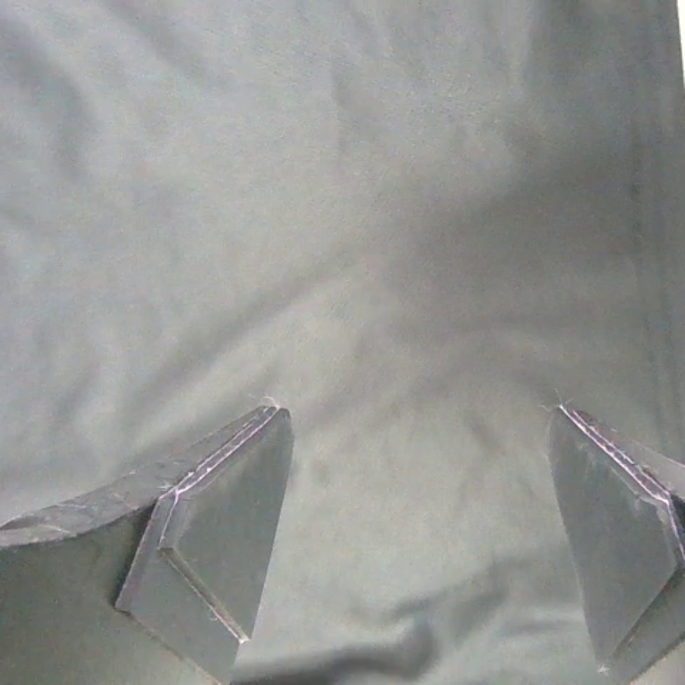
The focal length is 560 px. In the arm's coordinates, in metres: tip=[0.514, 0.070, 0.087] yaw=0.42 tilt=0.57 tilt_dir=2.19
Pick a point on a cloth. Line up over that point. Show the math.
Cloth: at (396, 220)
Spot straight below the gripper: (435, 333)
Offset right in the image ≈ -0.015 m
Offset up in the image ≈ 0.043 m
Image right, in the arm's axes = (cos(yaw), sin(yaw)) = (cos(0.42), sin(0.42)) = (0.913, 0.408)
Image up, in the arm's axes = (-sin(yaw), cos(yaw)) = (-0.408, 0.913)
Move = offset right × image right + offset up × image up = -0.015 × (0.913, 0.408) + 0.043 × (-0.408, 0.913) = (-0.031, 0.033) m
Target = tip + move = (0.514, 0.070) + (-0.031, 0.033) = (0.483, 0.103) m
Distance to move = √((-0.031)² + 0.033²) = 0.045 m
Already lined up (within 0.02 m)? 0.045 ≥ 0.02, so no
